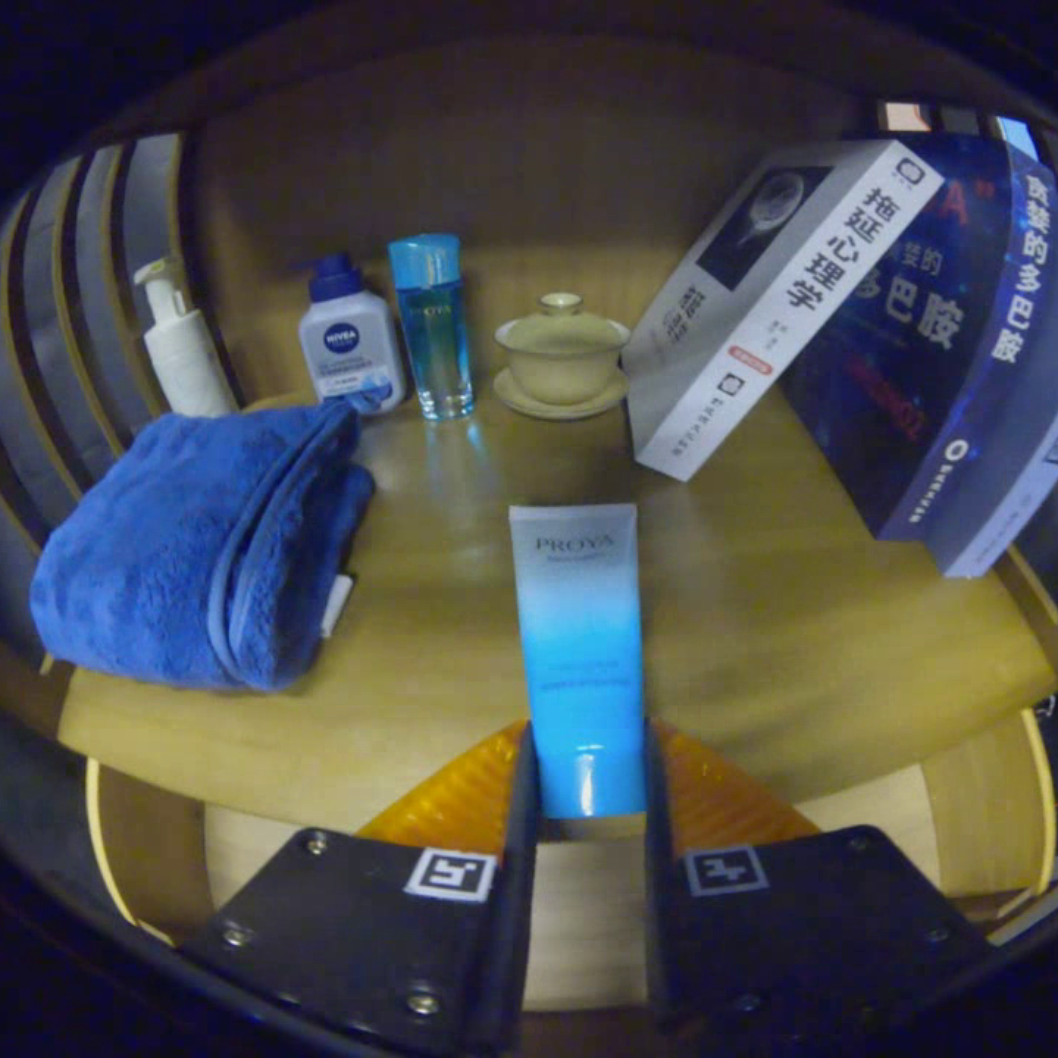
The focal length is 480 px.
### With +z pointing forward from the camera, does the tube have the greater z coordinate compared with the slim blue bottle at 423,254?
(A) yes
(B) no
(B)

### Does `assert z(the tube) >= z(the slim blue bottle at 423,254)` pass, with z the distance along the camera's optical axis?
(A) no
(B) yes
(A)

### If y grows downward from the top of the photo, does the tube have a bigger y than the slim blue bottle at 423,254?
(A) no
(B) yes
(B)

